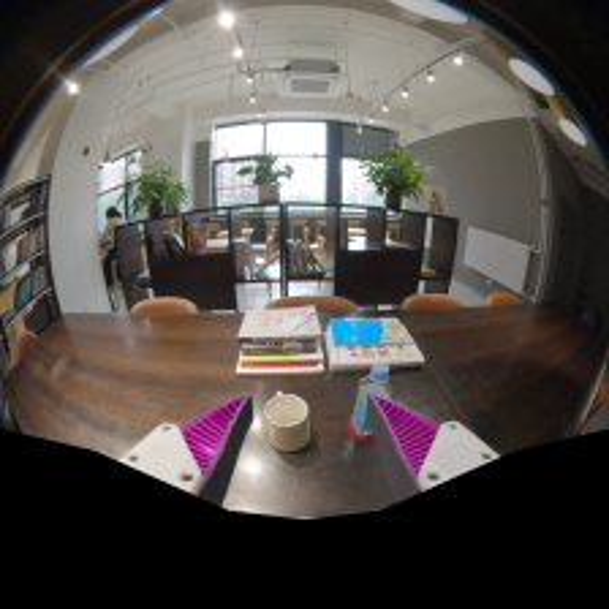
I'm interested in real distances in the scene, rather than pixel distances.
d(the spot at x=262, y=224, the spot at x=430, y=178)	4.0 m.
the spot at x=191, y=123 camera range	4.0 m.
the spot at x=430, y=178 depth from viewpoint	4.1 m.
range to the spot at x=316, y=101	4.1 m.
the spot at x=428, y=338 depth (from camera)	0.8 m.
